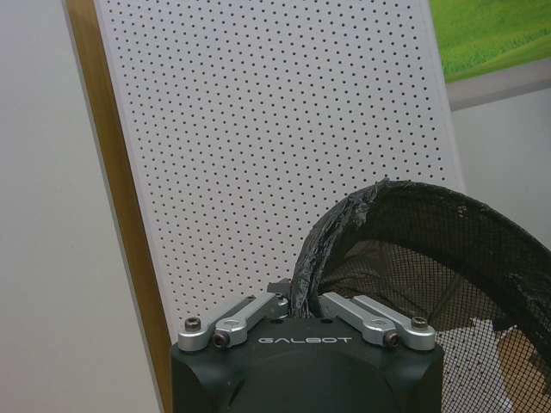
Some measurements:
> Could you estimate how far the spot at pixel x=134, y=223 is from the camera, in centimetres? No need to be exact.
About 67cm from the camera.
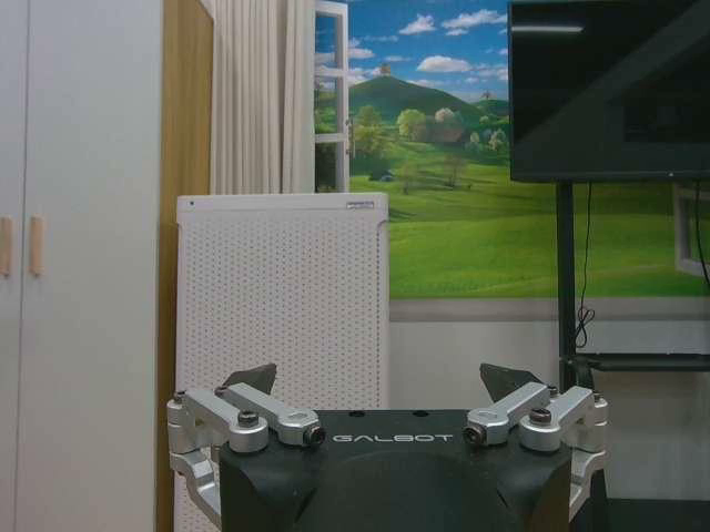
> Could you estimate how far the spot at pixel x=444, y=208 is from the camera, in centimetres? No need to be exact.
About 159cm from the camera.
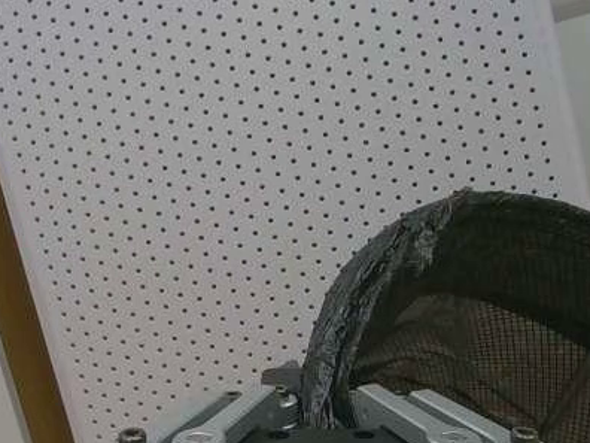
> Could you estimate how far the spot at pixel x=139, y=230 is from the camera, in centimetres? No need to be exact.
About 55cm from the camera.
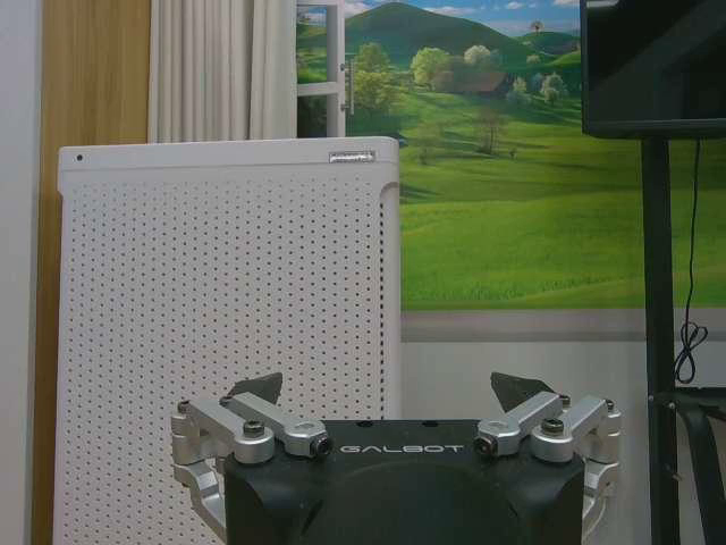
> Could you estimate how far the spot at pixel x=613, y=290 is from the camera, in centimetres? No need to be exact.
About 113cm from the camera.
